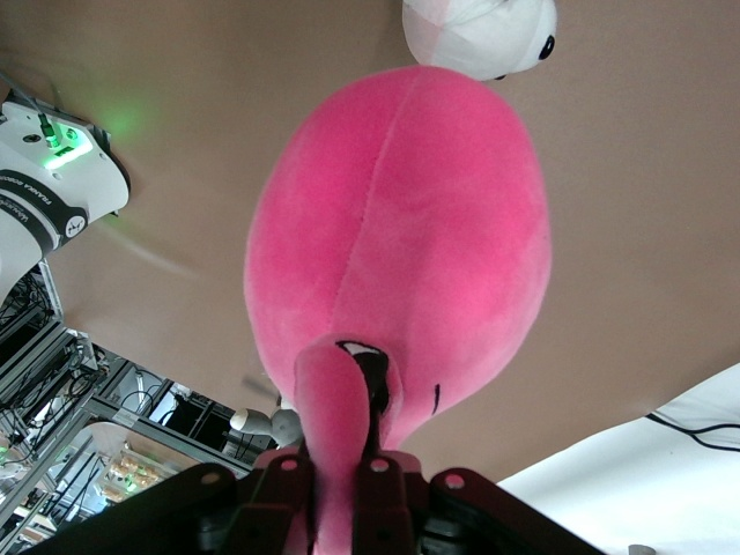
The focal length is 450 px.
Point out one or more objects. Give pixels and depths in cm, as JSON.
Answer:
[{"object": "pink toy", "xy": [404, 231], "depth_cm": 16.7}]

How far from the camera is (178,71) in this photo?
0.561 meters

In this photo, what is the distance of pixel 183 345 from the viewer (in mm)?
1054

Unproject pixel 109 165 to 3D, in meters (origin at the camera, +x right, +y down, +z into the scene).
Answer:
(-0.409, -0.180, 0.688)

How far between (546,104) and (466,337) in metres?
0.391

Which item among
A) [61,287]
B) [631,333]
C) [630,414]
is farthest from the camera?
[61,287]

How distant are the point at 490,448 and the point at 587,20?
84.1 centimetres

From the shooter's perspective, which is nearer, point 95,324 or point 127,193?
point 127,193

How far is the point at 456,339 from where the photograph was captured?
16.3cm

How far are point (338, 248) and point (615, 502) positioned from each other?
44.19 inches

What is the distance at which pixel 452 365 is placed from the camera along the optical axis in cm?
16.4

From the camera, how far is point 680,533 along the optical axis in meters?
1.010

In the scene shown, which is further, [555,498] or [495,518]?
[555,498]

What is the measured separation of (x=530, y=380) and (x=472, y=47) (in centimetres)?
62.2

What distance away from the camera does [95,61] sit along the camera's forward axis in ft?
1.929

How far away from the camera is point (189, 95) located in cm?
58.1

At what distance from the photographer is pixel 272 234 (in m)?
0.178

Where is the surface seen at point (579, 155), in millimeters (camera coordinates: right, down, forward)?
(227, -140, 490)
